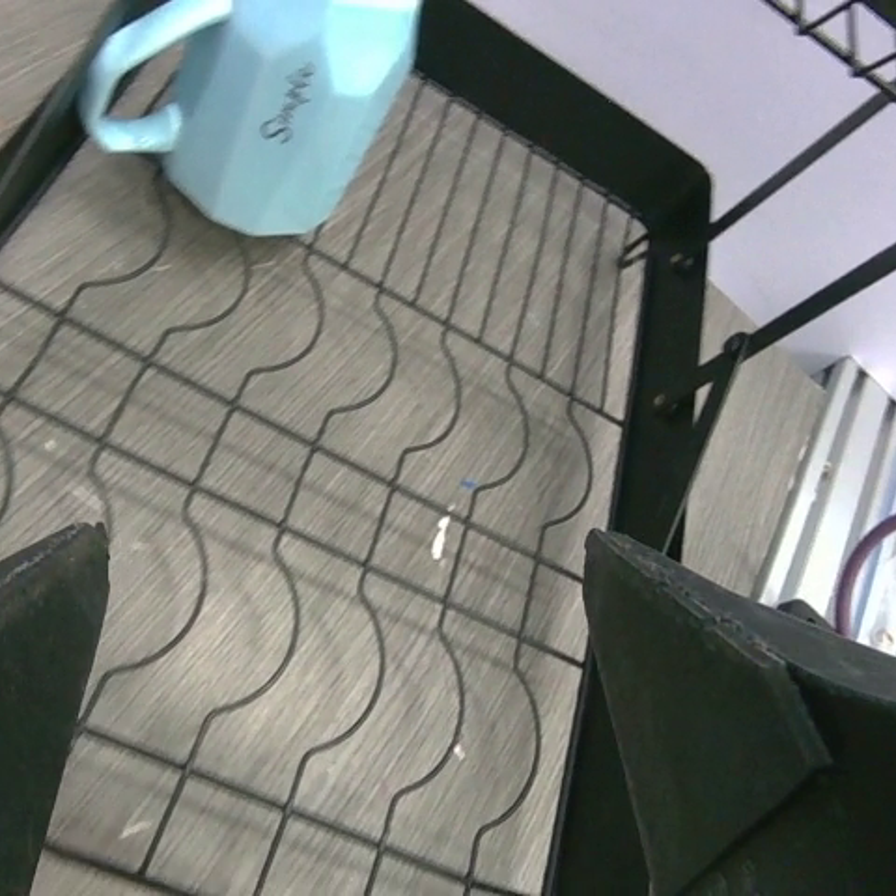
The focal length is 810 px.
How close are the fingertips to the light blue cup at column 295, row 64, distance-wise?

Distance is 19.3 centimetres.

